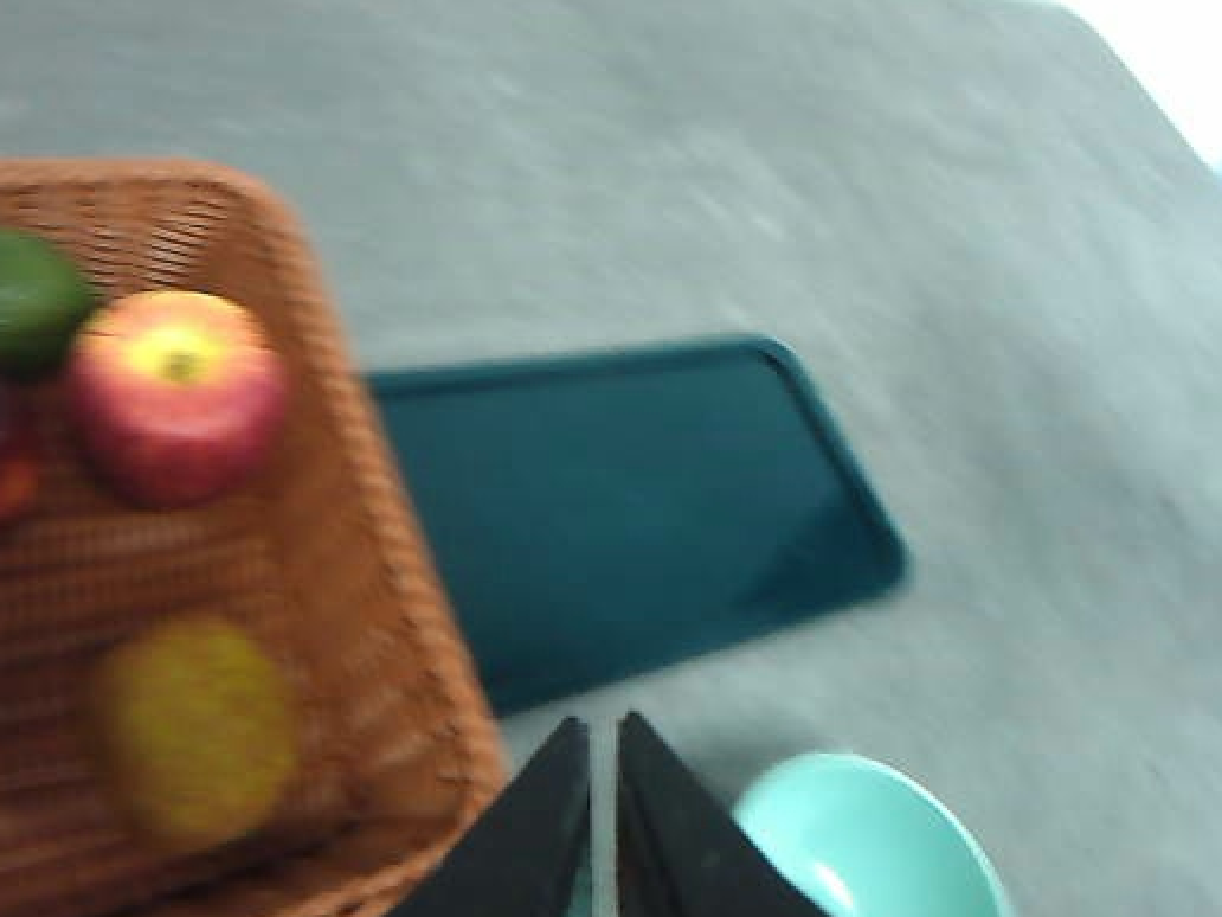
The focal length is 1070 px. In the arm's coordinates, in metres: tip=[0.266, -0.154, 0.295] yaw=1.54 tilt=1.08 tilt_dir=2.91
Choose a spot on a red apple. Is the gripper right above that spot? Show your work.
Red apple: at (176, 392)
Going straight down, the gripper lands: below the picture
Gap right in the picture ≈ -0.083 m
Gap up in the picture ≈ 0.193 m
Picture right, in the arm's axes = (cos(yaw), sin(yaw)) = (cos(1.54), sin(1.54)) = (0.031, 1.000)
Picture up, in the arm's axes = (-sin(yaw), cos(yaw)) = (-1.000, 0.031)
Move = gap right × picture right + gap up × picture up = -0.083 × (0.031, 1.000) + 0.193 × (-1.000, 0.031) = (-0.196, -0.077) m
Goal = tip + move = (0.266, -0.154) + (-0.196, -0.077) = (0.070, -0.231) m
Distance to move = √((-0.196)² + (-0.077)²) = 0.211 m
Lined up (within 0.02 m)? 0.211 ≥ 0.02, so no
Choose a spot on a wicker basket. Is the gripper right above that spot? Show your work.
Wicker basket: at (361, 560)
Going straight down, the gripper lands: below the picture
Gap right in the picture ≈ -0.013 m
Gap up in the picture ≈ 0.163 m
Picture right, in the arm's axes = (cos(yaw), sin(yaw)) = (cos(1.54), sin(1.54)) = (0.031, 1.000)
Picture up, in the arm's axes = (-sin(yaw), cos(yaw)) = (-1.000, 0.031)
Move = gap right × picture right + gap up × picture up = -0.013 × (0.031, 1.000) + 0.163 × (-1.000, 0.031) = (-0.163, -0.008) m
Goal = tip + move = (0.266, -0.154) + (-0.163, -0.008) = (0.103, -0.162) m
Distance to move = √((-0.163)² + (-0.008)²) = 0.163 m
Lined up (within 0.02 m)? 0.163 ≥ 0.02, so no
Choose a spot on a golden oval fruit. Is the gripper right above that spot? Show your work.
Golden oval fruit: at (200, 726)
Going straight down, the gripper lands: below the picture
Gap right in the picture ≈ -0.050 m
Gap up in the picture ≈ 0.093 m
Picture right, in the arm's axes = (cos(yaw), sin(yaw)) = (cos(1.54), sin(1.54)) = (0.031, 1.000)
Picture up, in the arm's axes = (-sin(yaw), cos(yaw)) = (-1.000, 0.031)
Move = gap right × picture right + gap up × picture up = -0.050 × (0.031, 1.000) + 0.093 × (-1.000, 0.031) = (-0.095, -0.047) m
Goal = tip + move = (0.266, -0.154) + (-0.095, -0.047) = (0.171, -0.201) m
Distance to move = √((-0.095)² + (-0.047)²) = 0.106 m
Lined up (within 0.02 m)? 0.106 ≥ 0.02, so no
